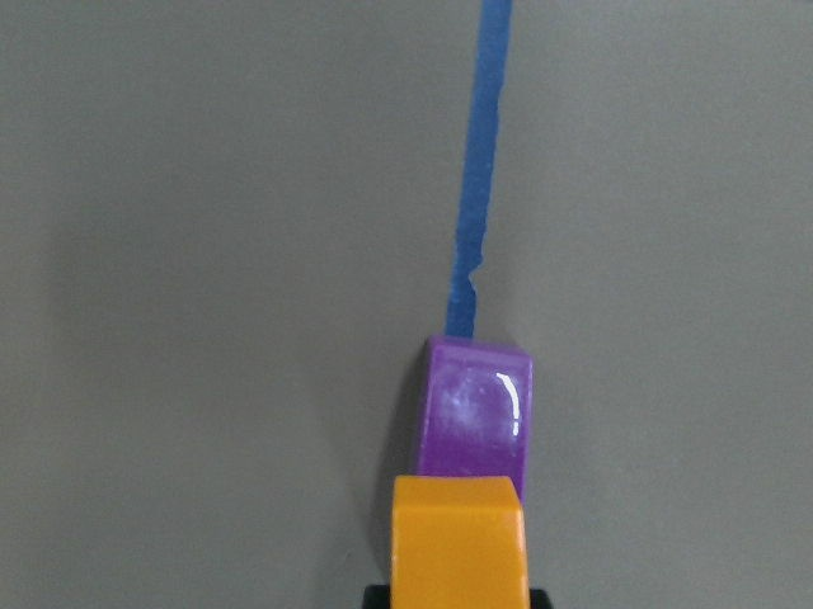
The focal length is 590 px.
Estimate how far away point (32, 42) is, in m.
0.186
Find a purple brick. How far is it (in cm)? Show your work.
Position in the image: (475, 425)
Edges: (424, 411), (530, 422)
Size in pixels = sqrt((530 - 424)**2 + (422 - 411)**2) = 107 px
Actual size ~ 3.1 cm
Depth = focal length * actual size / size in pixels = 590 * 3.1 / 107 = 17.1 cm
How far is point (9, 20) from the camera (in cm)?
18.5
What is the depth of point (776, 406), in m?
0.198
